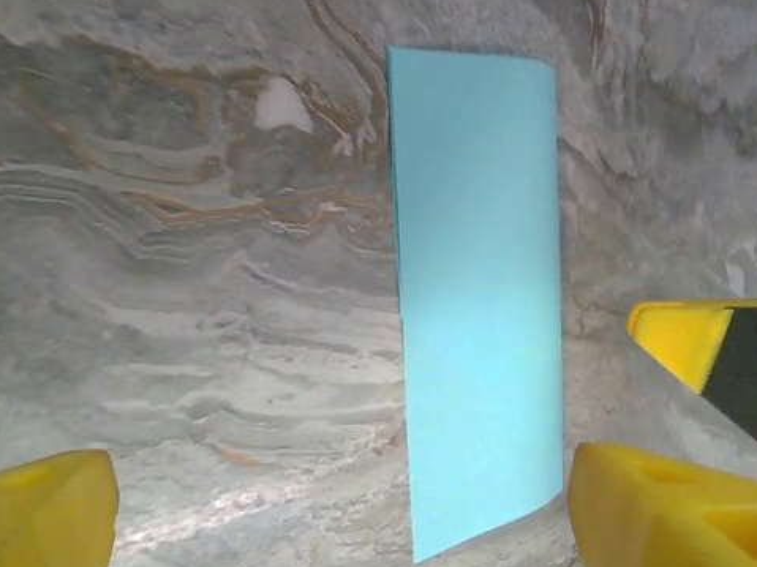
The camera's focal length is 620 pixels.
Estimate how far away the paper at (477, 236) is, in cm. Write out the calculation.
True size ≈ 20.1 cm
Edge pixels: (471, 54), (487, 530)
Size in the image = √((487 - 471)² + (530 - 54)²) = 476 px
Depth = focal length · true size / size in the image = 620 · 20.1 / 476 = 26.2 cm
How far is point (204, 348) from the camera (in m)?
0.187
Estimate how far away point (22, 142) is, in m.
0.157
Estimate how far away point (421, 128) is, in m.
0.240
